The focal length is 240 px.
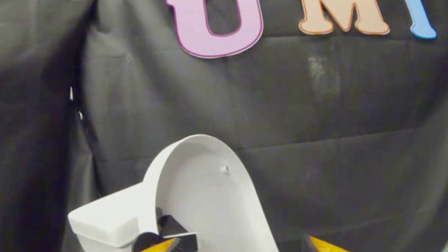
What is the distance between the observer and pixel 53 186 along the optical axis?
548 millimetres

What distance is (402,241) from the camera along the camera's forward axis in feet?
2.086

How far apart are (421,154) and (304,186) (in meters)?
0.472

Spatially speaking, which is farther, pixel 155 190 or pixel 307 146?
pixel 307 146

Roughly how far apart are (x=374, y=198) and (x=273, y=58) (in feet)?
1.987

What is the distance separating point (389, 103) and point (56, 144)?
102.0 cm

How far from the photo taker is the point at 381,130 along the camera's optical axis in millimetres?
653

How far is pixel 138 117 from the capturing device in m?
0.704

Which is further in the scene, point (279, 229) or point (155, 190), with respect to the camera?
point (279, 229)

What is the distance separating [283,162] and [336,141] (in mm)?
178

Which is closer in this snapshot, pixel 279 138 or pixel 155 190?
pixel 155 190

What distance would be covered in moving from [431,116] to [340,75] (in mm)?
415

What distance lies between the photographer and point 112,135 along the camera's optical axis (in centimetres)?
70.1

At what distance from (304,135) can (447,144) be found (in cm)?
62.2

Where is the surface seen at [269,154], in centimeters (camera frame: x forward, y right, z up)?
(68.1, 13.1, -9.3)

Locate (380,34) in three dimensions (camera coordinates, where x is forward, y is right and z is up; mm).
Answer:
(616, 490, 356)

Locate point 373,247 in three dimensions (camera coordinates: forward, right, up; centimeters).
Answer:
(65.4, 54.1, -49.8)

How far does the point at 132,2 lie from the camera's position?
0.690 meters

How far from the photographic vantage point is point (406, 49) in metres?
0.617

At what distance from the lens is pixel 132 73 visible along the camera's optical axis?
0.703 meters

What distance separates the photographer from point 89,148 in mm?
692
